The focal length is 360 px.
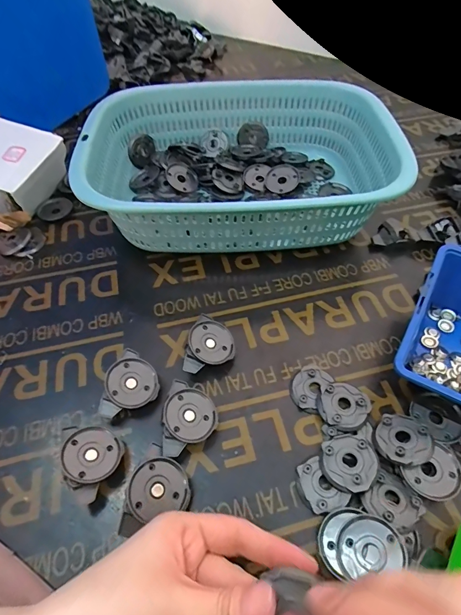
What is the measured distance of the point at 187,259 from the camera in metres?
0.410

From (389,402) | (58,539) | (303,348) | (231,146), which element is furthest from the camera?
(231,146)

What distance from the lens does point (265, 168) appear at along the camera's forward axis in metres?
0.474

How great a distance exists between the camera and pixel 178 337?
35.2cm

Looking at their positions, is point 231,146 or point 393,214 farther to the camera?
point 231,146

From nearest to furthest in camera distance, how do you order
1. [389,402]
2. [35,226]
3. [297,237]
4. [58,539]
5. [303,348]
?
[58,539] < [389,402] < [303,348] < [297,237] < [35,226]

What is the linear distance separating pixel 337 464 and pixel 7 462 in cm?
25.7

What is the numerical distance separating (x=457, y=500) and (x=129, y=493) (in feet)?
0.784

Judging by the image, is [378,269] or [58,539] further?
[378,269]

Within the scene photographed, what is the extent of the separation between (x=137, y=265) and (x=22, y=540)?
0.263m

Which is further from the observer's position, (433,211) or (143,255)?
(433,211)

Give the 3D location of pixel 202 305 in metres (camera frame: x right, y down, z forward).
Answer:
(-0.030, -0.002, 0.374)

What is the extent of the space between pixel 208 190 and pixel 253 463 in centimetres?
32.7

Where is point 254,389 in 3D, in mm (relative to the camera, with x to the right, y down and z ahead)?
(21, 72, 319)

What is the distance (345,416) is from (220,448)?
0.340 feet

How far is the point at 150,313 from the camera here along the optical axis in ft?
1.203

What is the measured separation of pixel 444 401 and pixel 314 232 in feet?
0.643

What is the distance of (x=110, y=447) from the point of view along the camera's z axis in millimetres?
278

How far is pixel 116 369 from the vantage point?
0.992 ft

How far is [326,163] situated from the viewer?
0.499m

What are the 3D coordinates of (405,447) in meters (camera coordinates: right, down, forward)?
(0.132, 0.105, 0.271)

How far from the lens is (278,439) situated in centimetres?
29.4

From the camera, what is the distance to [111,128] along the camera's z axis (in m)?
0.442
